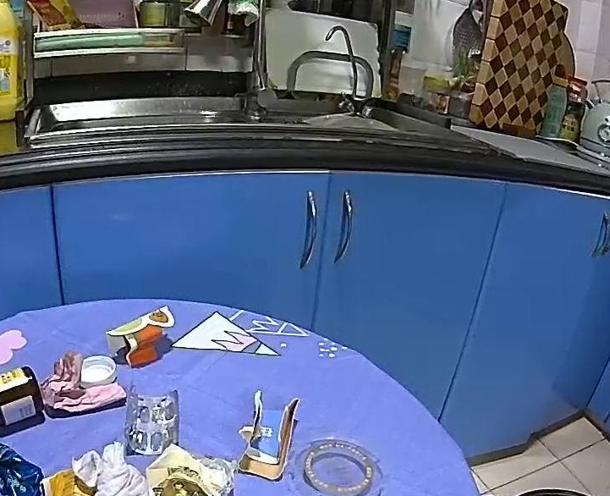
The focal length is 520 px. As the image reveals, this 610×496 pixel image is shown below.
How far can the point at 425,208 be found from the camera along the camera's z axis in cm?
84.1

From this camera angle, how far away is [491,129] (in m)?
1.357

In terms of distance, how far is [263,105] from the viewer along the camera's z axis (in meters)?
1.054

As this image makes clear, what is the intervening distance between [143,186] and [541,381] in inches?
42.73

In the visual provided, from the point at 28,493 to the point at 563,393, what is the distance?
1.405m

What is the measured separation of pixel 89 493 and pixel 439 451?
301 millimetres

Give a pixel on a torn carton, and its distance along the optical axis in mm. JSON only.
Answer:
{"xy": [271, 438], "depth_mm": 417}

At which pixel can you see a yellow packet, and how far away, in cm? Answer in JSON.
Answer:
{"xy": [69, 495], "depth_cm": 29.6}

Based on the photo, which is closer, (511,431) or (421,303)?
(421,303)

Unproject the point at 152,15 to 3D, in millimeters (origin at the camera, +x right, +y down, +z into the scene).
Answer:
(-312, -525, 1033)

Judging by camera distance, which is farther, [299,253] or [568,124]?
[568,124]

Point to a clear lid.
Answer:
(340,465)

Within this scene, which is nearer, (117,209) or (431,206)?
(117,209)

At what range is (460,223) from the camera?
88.9 cm

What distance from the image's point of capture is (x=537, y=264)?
1.022 m

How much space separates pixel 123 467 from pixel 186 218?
1.349 feet

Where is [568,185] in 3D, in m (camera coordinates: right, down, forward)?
(0.545, -0.152, 0.983)

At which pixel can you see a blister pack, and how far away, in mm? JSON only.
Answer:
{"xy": [152, 421], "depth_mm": 401}

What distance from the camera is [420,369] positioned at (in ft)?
3.266

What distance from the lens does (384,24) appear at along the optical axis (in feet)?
4.046

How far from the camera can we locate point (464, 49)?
1.340 meters
